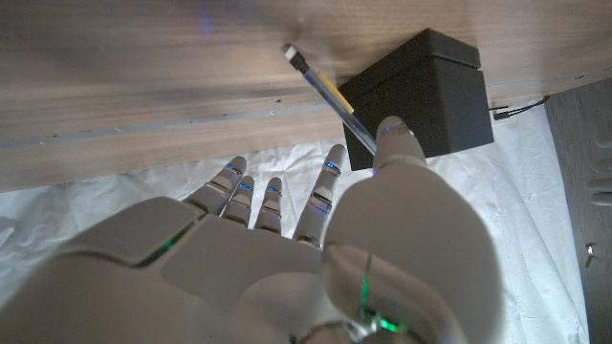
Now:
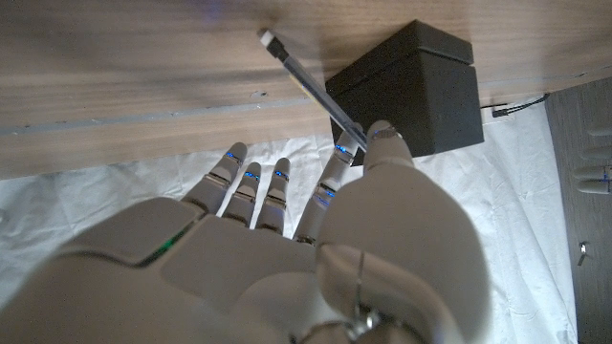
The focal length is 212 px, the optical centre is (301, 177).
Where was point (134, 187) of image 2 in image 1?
[144, 195]
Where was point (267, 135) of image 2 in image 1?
[274, 141]
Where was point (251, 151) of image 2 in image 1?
[258, 158]
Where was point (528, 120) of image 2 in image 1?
[529, 122]
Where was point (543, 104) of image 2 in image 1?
[543, 106]
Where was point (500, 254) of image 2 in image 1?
[507, 256]
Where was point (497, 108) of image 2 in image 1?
[499, 111]
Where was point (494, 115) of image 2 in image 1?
[496, 117]
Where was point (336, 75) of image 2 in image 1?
[347, 81]
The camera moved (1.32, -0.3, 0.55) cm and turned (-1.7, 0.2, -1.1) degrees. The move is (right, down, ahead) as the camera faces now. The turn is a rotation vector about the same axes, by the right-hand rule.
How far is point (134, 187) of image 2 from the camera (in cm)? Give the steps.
Match in image 1: (144, 195)
Lens distortion: small
With the camera's turn undone = (144, 195) rotated by (1.7, -0.2, 1.1) degrees = (143, 186)
Disparity in x = 143 - 134 = 9 px, too small to triangulate
Depth ≈ 41.3 cm
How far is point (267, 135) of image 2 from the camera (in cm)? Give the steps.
Match in image 1: (274, 141)
Lens distortion: small
With the camera's turn undone = (274, 141) rotated by (1.7, -0.2, 1.1) degrees = (274, 134)
Disparity in x = 274 - 267 = 7 px, too small to triangulate
Depth ≈ 40.4 cm
